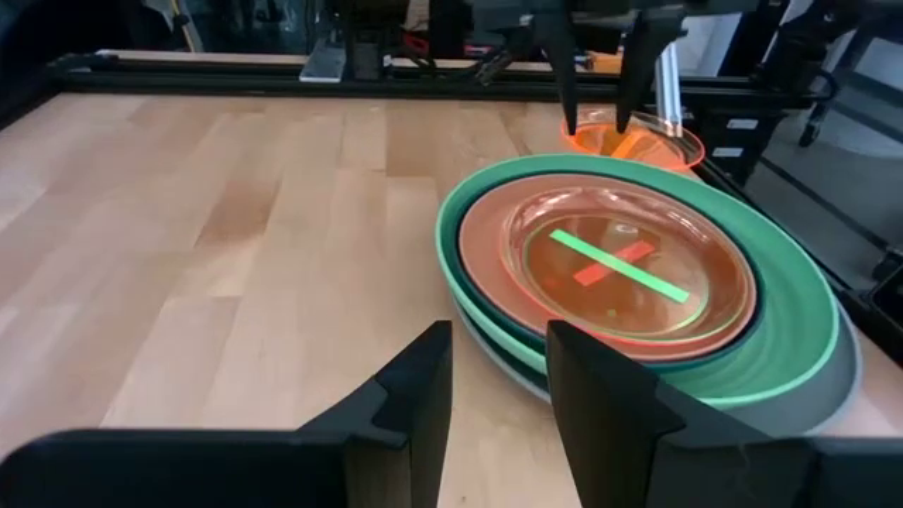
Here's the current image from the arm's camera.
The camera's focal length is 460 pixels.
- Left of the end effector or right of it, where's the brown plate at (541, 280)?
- I'd say right.
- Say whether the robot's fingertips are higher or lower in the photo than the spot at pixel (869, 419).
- In the photo, the robot's fingertips appear higher than the spot at pixel (869, 419).
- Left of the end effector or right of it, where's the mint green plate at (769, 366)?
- I'd say right.
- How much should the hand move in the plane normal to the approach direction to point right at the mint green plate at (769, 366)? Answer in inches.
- Shift 6.7 in to the right and 3.6 in down.
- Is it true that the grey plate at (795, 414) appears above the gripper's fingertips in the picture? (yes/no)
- No.
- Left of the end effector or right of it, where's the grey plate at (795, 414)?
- I'd say right.
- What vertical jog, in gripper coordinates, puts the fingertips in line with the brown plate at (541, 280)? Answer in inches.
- The TCP, moving up or down in the gripper's frame to center on the brown plate at (541, 280), needs to go 2.3 in down.
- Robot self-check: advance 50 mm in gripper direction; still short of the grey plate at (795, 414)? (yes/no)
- Yes
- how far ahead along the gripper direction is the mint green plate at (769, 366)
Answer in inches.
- Looks like 5.1 in.
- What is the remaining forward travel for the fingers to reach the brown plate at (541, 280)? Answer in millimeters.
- About 177 mm.
